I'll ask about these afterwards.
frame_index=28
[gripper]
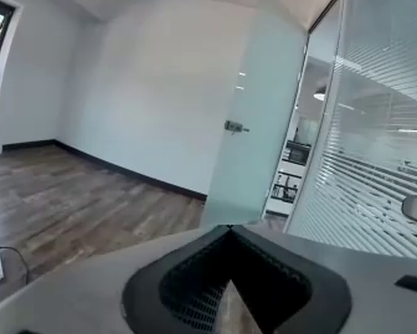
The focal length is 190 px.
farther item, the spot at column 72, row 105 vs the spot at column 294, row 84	the spot at column 72, row 105
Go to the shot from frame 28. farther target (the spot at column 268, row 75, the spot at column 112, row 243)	the spot at column 268, row 75
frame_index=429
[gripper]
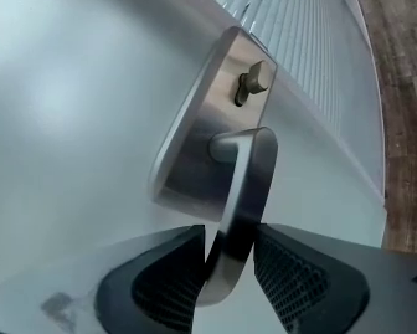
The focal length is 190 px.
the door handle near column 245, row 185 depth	0.3 feet
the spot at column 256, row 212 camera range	0.3 feet
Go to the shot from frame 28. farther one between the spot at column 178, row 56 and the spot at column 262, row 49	the spot at column 178, row 56
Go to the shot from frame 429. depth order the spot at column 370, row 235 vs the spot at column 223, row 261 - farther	the spot at column 370, row 235
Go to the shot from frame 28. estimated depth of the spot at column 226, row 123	4.7 feet
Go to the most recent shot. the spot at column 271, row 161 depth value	0.3 feet
